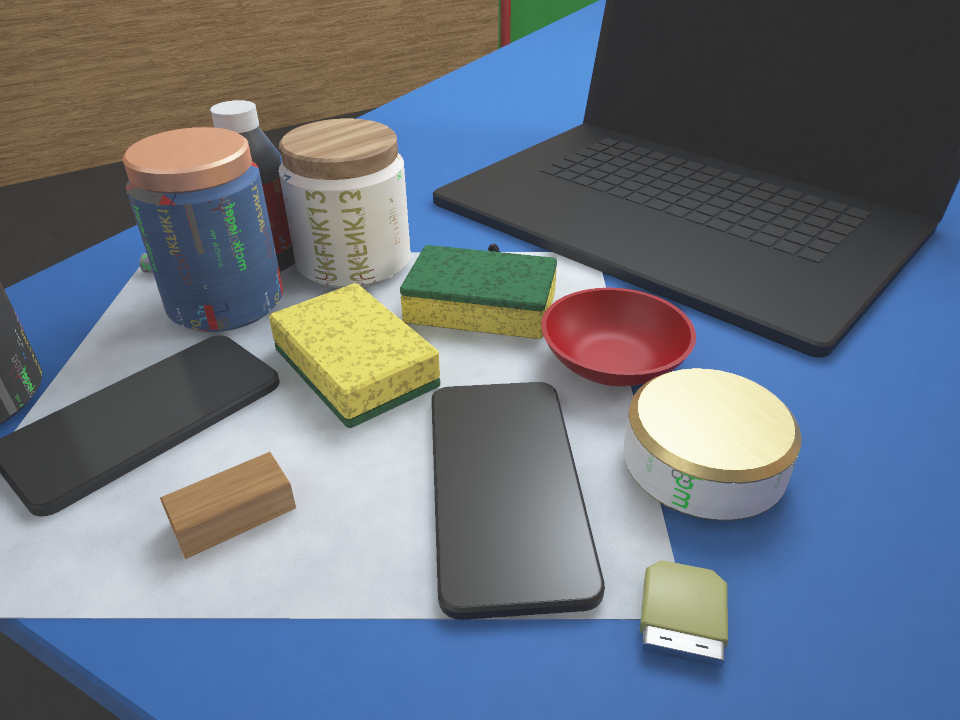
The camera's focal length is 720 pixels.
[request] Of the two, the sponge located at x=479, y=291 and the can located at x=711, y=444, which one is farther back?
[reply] The sponge.
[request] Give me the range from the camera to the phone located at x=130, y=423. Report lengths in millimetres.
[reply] 406 millimetres.
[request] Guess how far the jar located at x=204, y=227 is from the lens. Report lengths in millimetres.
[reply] 440 millimetres.
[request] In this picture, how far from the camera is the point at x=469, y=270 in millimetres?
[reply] 498 millimetres.
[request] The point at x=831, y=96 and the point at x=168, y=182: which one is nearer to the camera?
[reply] The point at x=168, y=182.
